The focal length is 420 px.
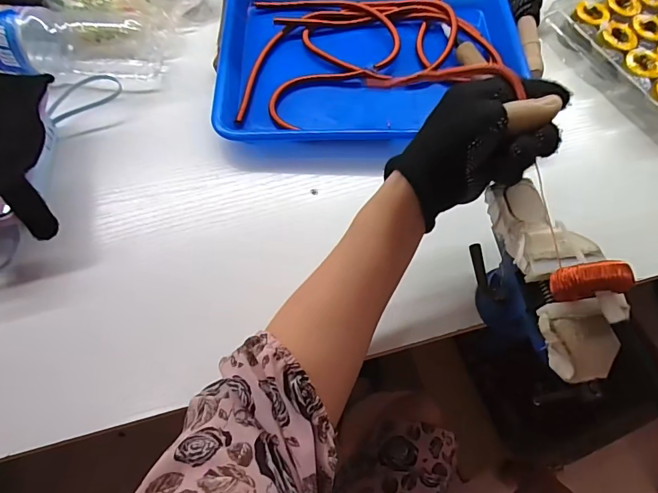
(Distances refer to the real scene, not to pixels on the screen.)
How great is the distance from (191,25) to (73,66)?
14.3 centimetres

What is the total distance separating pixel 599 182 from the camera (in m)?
0.456

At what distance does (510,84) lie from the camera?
1.029 feet

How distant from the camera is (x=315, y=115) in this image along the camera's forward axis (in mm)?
453

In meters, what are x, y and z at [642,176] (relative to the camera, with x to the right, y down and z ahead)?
(0.335, -0.073, 0.443)

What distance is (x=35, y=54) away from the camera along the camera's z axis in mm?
488

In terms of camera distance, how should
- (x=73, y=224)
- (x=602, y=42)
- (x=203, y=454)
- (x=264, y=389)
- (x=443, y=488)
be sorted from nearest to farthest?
(x=203, y=454) < (x=264, y=389) < (x=73, y=224) < (x=602, y=42) < (x=443, y=488)

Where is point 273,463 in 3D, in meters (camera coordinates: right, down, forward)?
(-0.030, 0.120, 0.223)

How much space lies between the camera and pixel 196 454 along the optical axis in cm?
21.8

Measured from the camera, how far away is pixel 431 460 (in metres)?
0.530

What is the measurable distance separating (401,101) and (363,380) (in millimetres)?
708

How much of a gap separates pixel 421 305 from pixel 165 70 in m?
0.395

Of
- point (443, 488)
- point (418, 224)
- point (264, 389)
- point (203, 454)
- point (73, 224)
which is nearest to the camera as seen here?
point (203, 454)

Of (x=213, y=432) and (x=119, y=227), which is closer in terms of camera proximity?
(x=213, y=432)

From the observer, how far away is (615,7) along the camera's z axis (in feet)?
1.619

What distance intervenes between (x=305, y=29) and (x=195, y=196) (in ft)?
0.822

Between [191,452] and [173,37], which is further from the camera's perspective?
[173,37]

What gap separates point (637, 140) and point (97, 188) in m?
0.564

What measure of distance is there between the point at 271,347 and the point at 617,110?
47.0cm

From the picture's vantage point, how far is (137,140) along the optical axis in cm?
46.7

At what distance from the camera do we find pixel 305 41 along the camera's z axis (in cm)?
49.9

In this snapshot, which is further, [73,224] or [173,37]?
[173,37]

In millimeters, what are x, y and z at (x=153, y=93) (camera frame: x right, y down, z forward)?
(-200, -173, 485)
